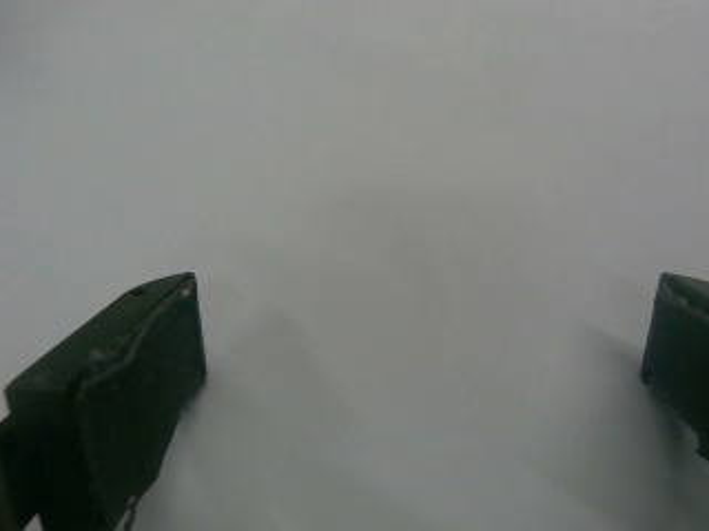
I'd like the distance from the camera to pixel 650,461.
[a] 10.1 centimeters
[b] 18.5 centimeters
a

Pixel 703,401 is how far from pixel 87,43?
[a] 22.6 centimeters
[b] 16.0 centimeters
a

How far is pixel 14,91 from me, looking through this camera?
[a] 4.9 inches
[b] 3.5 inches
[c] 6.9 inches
c

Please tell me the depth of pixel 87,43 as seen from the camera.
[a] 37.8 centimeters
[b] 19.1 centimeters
b

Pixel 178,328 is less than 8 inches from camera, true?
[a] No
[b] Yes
b

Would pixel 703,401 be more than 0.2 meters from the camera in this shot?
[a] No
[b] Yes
a

